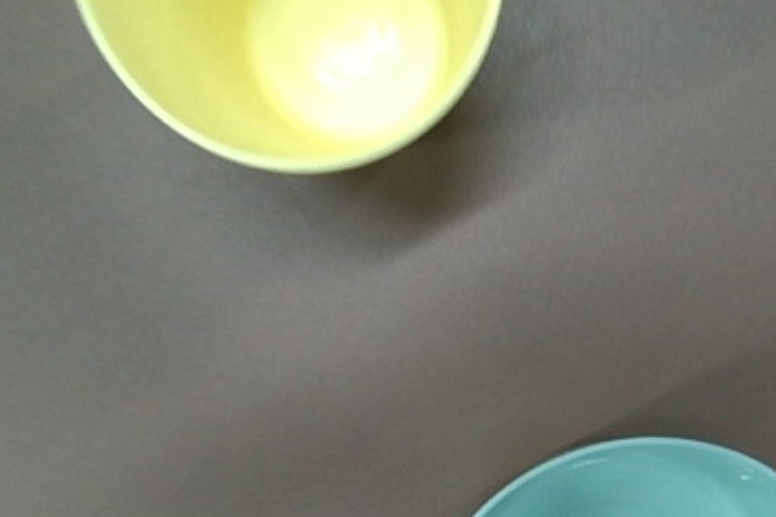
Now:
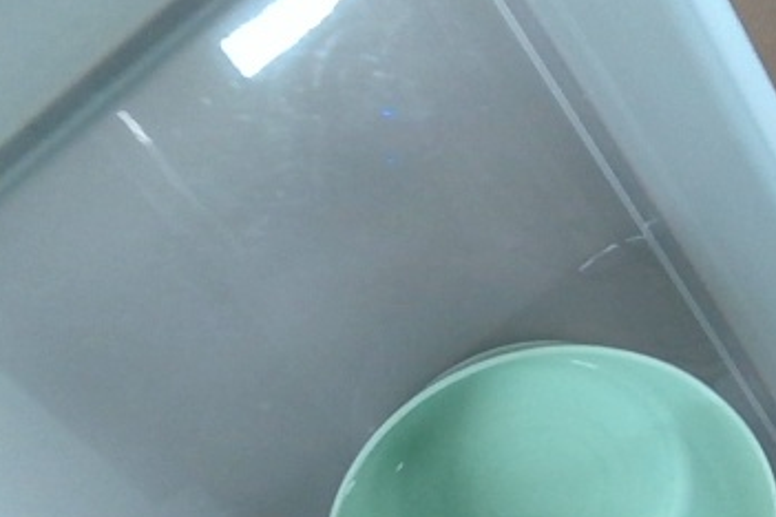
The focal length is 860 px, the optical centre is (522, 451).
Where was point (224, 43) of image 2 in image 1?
out of view
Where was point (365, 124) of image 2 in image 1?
out of view
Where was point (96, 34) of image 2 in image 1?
out of view
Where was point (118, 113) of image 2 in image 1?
out of view
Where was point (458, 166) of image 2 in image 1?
out of view
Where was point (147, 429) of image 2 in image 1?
out of view
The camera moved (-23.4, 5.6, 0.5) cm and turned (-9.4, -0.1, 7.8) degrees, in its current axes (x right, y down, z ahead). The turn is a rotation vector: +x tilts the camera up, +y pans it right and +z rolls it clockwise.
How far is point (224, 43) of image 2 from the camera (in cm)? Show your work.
Match in image 1: out of view, so can't triangulate
Depth ~ 21.0 cm
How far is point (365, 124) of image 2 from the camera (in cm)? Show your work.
Match in image 1: out of view, so can't triangulate
Depth ~ 22.2 cm
